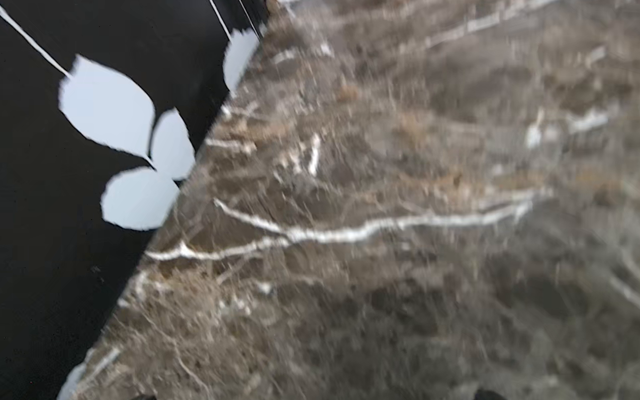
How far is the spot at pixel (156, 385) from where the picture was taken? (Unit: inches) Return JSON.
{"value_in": 8.2}

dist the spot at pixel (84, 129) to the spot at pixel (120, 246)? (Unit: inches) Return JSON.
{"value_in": 4.2}

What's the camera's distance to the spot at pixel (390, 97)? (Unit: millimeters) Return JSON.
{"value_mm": 284}

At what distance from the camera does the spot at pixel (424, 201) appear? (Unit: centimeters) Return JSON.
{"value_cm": 21.9}

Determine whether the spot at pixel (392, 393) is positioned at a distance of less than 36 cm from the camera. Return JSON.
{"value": true}

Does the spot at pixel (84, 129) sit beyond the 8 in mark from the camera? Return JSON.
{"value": true}

